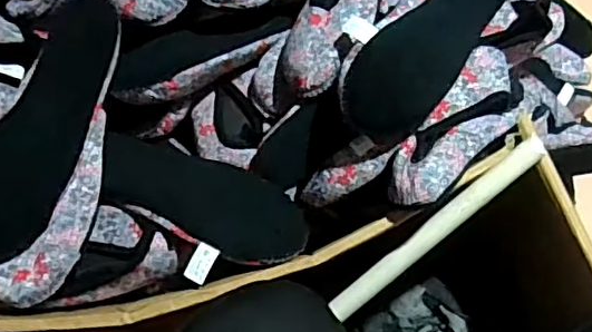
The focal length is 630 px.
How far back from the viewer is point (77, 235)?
61.6 cm

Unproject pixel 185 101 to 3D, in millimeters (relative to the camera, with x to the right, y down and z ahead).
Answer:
(-120, -72, 723)

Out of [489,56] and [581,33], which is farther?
[581,33]

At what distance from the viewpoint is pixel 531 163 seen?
0.613m

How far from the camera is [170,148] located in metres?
0.724

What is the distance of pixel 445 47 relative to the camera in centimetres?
63.4

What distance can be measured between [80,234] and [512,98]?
0.446m

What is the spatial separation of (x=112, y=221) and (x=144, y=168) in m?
0.062

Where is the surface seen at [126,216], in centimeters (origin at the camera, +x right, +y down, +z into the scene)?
(-16.9, 5.1, 67.0)

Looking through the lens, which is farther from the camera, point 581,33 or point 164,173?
point 581,33

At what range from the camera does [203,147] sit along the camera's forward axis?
2.301 feet

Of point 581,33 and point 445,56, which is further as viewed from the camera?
point 581,33

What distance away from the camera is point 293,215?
25.26 inches

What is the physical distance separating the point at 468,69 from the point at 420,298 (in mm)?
304

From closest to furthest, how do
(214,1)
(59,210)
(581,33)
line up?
(59,210), (214,1), (581,33)

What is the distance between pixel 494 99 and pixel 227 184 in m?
0.284

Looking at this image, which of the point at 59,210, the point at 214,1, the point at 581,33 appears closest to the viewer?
the point at 59,210

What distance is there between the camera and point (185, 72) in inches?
26.26

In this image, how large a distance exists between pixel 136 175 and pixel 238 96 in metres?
0.139

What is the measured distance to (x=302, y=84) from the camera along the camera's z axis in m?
0.643

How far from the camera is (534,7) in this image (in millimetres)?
709

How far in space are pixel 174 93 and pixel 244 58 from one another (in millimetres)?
91

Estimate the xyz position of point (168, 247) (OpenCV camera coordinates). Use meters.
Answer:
(-0.121, 0.080, 0.638)
